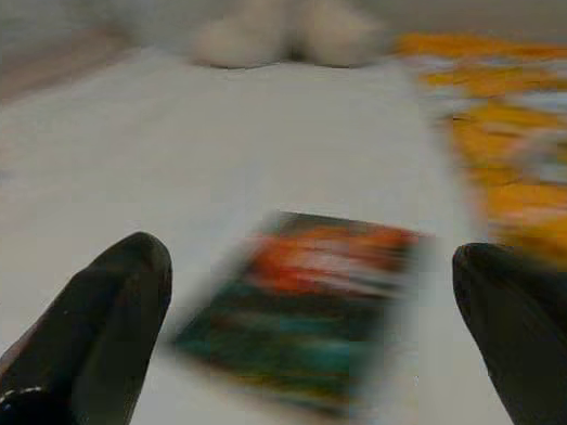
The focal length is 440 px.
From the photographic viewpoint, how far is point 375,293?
0.31 m

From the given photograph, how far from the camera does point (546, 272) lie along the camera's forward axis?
79 mm

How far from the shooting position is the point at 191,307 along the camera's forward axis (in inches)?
12.31

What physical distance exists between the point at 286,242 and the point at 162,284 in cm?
27.8

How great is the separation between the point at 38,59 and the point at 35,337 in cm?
103.7

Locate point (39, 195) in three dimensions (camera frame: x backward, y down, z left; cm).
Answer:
(-48.1, -1.8, 27.0)

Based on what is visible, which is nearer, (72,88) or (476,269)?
(476,269)

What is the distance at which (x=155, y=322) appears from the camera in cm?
9.3

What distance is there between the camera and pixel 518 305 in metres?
0.08

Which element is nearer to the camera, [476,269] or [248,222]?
[476,269]

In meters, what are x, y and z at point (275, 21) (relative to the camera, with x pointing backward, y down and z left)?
(-0.977, -0.425, 0.017)

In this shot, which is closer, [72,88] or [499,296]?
[499,296]

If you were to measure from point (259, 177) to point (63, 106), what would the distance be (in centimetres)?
50.2

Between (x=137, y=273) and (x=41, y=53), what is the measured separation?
1.03 metres

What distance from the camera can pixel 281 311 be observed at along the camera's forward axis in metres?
0.30

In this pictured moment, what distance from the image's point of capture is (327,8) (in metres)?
0.95

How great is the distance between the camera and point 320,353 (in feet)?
0.86
